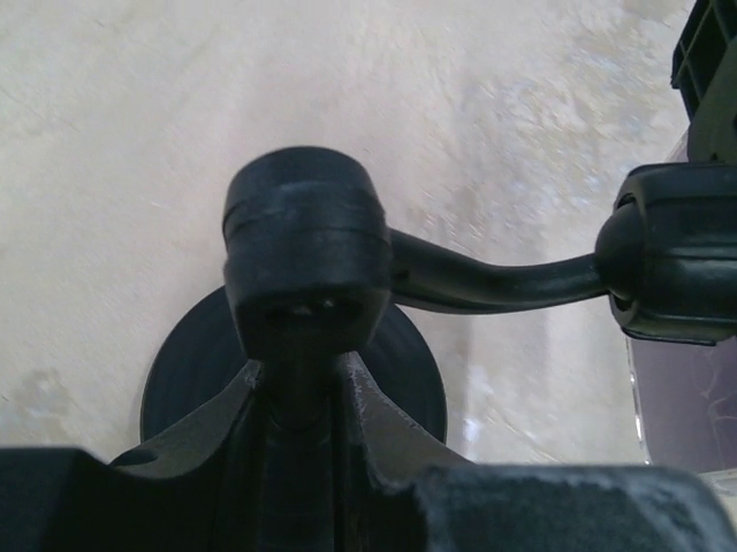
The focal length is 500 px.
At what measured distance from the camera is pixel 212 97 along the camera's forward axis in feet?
0.79

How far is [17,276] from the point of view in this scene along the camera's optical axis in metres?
0.19

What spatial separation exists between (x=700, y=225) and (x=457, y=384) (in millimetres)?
117

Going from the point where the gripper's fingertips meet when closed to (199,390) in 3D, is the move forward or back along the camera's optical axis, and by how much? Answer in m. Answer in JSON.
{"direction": "forward", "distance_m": 0.026}

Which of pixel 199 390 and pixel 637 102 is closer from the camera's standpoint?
pixel 199 390

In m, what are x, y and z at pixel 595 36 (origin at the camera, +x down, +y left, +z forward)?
(-0.139, -0.131, 0.294)

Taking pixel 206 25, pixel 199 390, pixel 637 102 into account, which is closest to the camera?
pixel 199 390

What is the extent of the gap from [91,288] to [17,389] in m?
0.05

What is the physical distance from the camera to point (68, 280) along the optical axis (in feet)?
0.64

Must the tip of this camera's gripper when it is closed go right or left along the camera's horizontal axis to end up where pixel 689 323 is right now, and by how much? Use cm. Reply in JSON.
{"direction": "right", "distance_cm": 8.4}

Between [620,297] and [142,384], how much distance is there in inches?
6.44

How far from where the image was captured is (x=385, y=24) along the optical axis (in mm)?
275

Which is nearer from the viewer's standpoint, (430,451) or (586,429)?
(430,451)

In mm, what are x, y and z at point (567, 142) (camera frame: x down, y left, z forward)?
(-69, -101, 260)

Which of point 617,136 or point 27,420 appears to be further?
point 617,136

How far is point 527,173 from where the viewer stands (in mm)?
249

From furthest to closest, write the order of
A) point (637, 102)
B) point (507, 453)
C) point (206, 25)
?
point (637, 102) > point (206, 25) > point (507, 453)

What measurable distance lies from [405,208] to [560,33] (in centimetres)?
15.4

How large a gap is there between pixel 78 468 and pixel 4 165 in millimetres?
232

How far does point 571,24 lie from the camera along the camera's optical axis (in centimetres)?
29.5

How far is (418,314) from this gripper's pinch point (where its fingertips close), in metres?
0.08

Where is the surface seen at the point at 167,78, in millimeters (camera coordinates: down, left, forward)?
(-99, 100, 241)

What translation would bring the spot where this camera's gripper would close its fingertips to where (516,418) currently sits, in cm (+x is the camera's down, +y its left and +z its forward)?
(3.0, -7.6, 5.3)

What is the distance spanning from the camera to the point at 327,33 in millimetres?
267

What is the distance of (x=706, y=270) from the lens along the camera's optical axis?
10.2 cm

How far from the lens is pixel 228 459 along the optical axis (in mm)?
83

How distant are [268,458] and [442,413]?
8.2 cm
